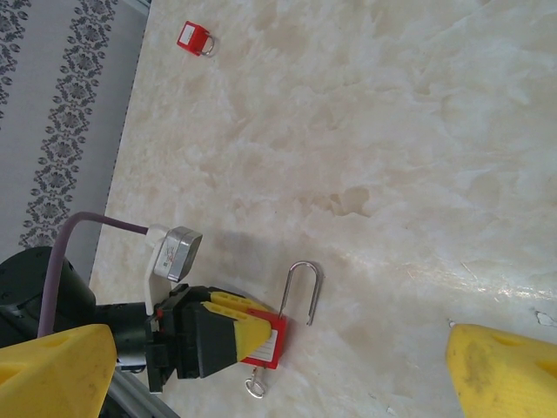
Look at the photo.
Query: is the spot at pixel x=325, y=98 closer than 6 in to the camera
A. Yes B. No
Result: B. No
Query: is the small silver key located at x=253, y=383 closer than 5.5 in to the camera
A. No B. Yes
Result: A. No
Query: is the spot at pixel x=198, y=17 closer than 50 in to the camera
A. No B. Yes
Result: B. Yes
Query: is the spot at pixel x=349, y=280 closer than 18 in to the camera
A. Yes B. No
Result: A. Yes
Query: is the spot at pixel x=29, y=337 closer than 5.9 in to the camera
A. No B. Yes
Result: A. No
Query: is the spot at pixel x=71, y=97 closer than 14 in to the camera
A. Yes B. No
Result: B. No
